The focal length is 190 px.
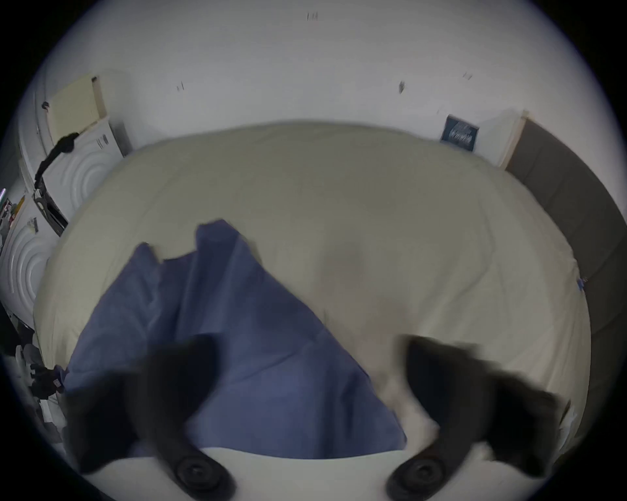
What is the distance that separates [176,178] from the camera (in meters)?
0.336

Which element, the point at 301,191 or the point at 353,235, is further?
the point at 301,191

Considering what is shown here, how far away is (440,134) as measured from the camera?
0.555 m

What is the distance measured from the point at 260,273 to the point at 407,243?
0.185 m

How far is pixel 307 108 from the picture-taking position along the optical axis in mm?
586

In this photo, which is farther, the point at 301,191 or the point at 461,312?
the point at 301,191

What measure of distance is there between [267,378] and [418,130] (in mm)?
882

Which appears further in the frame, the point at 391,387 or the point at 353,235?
the point at 353,235

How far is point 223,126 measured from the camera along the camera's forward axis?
654 millimetres

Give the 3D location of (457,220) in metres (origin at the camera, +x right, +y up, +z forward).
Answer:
(0.237, 0.050, 0.245)

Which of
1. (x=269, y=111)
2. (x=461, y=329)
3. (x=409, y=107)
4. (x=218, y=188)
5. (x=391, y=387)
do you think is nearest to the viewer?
(x=391, y=387)

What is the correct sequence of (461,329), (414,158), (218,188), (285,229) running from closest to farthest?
(461,329), (285,229), (218,188), (414,158)

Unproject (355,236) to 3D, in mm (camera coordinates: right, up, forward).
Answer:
(51, 18, 223)

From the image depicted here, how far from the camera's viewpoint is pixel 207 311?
19.4cm

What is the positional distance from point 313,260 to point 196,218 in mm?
195

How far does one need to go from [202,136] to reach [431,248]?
0.810 m

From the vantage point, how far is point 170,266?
19.5 cm

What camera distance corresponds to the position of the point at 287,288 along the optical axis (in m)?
0.184

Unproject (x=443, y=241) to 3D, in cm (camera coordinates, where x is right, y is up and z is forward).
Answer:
(18.1, 1.4, 21.9)

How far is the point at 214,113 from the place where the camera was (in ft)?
1.987

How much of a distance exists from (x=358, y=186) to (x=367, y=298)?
0.630 feet

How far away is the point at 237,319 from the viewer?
185 millimetres

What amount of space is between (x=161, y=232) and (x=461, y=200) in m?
0.540
